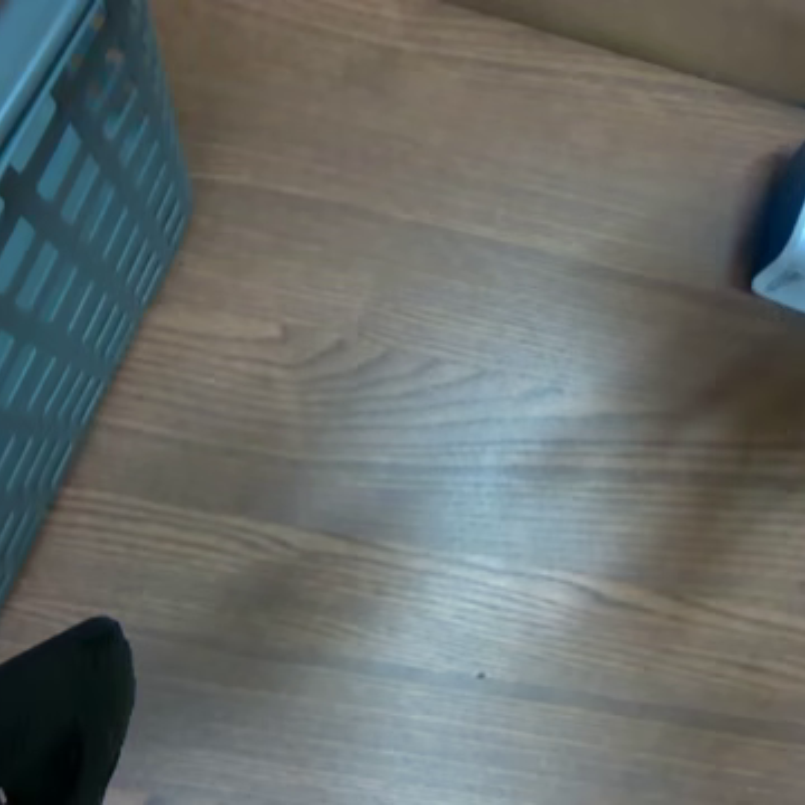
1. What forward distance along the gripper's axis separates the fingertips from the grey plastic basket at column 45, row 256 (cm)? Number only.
19.3
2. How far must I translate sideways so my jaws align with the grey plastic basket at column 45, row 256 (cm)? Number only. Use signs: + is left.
17.0
